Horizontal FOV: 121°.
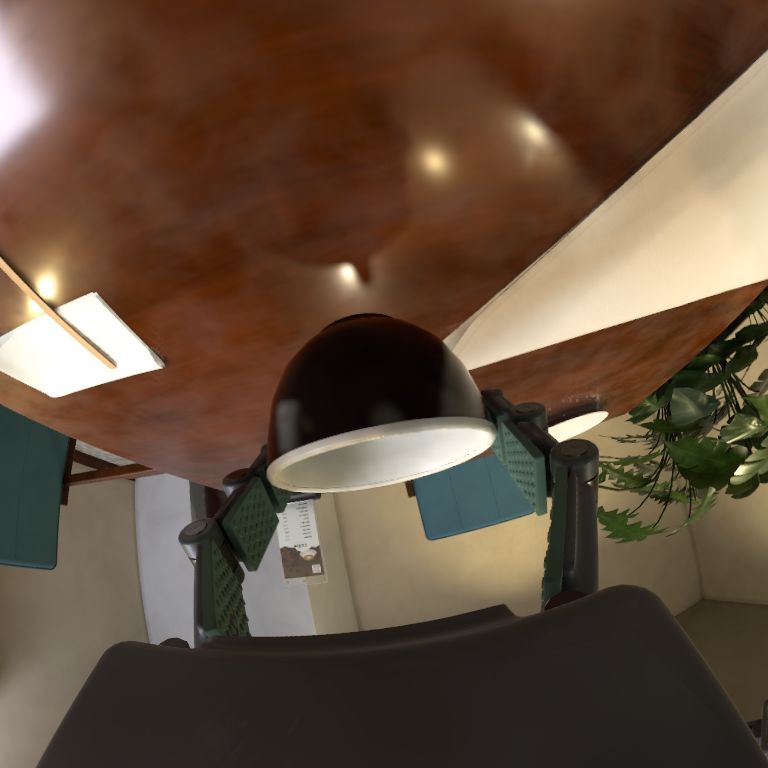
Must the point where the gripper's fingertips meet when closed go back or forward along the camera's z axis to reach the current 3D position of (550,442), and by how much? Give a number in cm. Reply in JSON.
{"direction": "back", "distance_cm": 5.6}

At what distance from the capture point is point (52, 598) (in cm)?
139.8

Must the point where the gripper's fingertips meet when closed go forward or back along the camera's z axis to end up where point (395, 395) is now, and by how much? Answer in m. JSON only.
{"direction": "back", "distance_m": 0.049}

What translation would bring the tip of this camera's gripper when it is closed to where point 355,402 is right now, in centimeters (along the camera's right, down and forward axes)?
(-0.9, -2.5, -5.0)

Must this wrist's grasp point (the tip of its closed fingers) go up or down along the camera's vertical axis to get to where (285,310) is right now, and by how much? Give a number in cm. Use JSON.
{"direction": "up", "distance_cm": 7.5}

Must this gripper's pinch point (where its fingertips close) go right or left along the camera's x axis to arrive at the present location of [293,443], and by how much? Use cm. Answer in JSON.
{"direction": "left", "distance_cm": 3.1}

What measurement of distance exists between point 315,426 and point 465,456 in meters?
0.092

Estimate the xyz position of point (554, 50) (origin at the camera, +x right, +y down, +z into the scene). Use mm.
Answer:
(66, -129, 87)

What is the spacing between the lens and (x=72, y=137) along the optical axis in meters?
0.078

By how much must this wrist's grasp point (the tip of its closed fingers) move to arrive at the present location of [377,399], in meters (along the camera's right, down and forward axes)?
(-0.002, -0.026, -0.050)

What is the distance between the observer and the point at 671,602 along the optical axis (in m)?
2.531

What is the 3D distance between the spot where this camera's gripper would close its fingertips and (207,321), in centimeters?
13.1

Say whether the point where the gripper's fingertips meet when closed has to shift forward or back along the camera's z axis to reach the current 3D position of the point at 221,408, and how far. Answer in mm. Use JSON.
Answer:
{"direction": "forward", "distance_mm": 141}

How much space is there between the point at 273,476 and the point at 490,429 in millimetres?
87

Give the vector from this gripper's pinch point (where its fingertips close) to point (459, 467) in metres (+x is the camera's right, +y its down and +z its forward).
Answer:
(0.303, 0.304, 1.242)

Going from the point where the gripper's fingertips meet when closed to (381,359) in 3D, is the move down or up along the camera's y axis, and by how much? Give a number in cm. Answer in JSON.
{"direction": "up", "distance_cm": 4.0}

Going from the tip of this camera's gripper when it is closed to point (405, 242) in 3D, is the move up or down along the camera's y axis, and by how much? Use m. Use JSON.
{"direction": "up", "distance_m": 0.105}

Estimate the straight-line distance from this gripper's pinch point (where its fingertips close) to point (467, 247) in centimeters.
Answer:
11.9

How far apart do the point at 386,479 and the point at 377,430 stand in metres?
0.098

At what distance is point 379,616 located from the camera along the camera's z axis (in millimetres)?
3038
